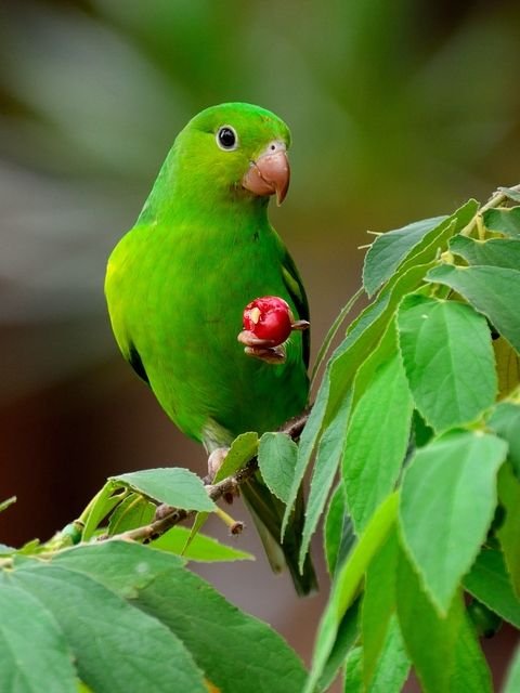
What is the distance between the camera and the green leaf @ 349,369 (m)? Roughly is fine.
Somewhere near 0.71 metres.

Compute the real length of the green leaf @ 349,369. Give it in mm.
It comes to about 130 millimetres.

